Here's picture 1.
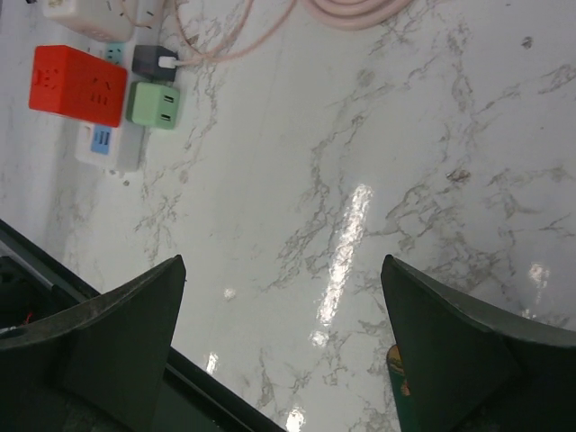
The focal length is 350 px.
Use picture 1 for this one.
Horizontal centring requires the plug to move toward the right.
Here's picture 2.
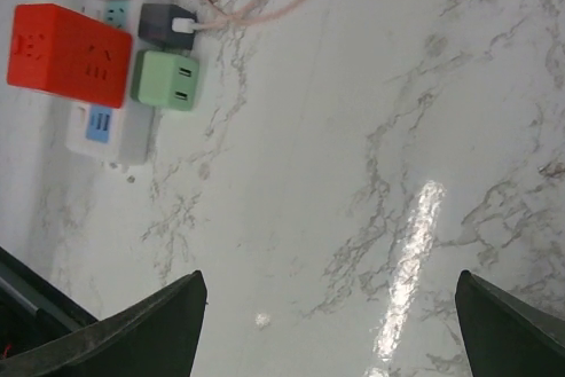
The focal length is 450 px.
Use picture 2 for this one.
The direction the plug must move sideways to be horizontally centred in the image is right.
